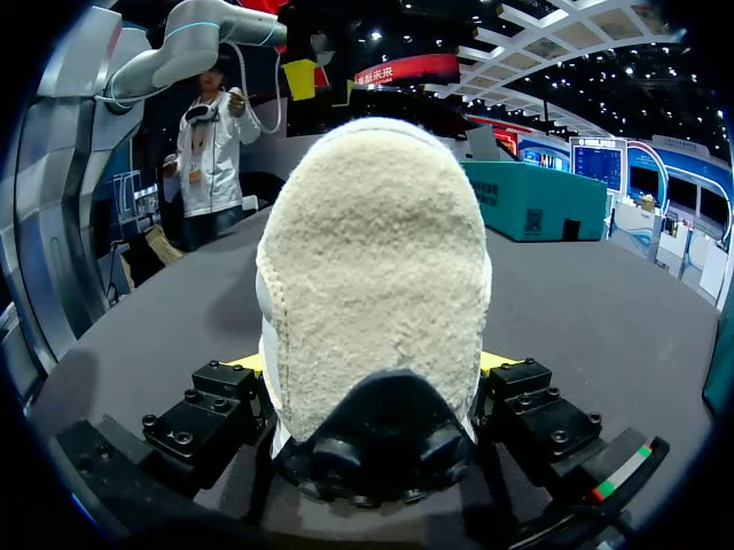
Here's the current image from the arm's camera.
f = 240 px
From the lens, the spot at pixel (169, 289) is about 239 mm away.
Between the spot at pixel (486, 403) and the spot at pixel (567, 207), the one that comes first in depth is the spot at pixel (486, 403).
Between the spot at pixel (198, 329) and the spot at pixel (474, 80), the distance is 6492 mm.
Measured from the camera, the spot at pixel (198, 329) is 172 mm away.
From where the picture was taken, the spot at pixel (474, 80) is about 4187 mm away.
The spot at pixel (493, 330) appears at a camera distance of 168 mm.
